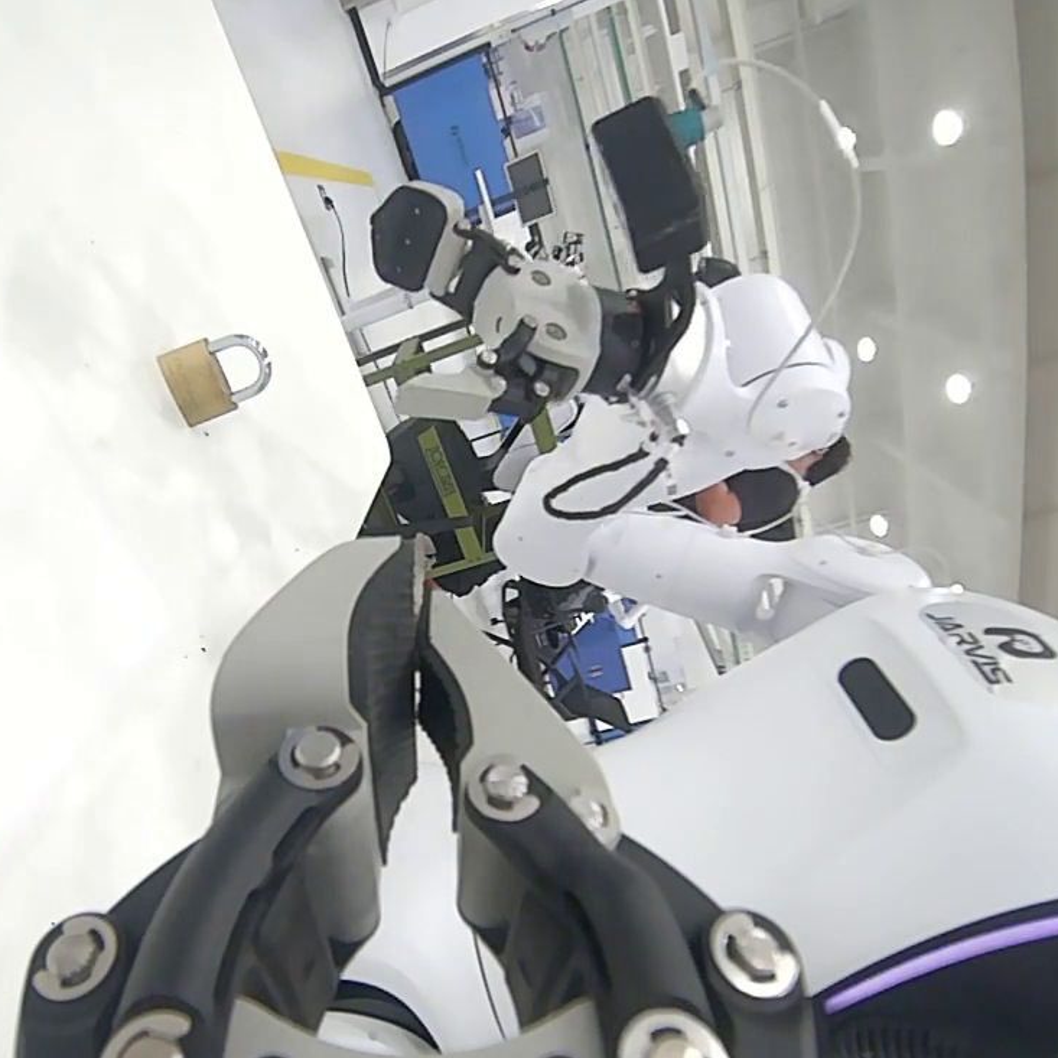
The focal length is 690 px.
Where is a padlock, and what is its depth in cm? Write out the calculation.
Location: (195, 378)
Endpoints: (205, 341), (232, 409)
Apparent span = √((232 - 205)² + (409 - 341)²) = 73 px
True span ≈ 4.2 cm
Distance = focal length · true span / apparent span = 690 · 4.2 / 73 = 39.7 cm
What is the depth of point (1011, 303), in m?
3.856
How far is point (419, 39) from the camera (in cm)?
439.4
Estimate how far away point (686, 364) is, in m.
0.372
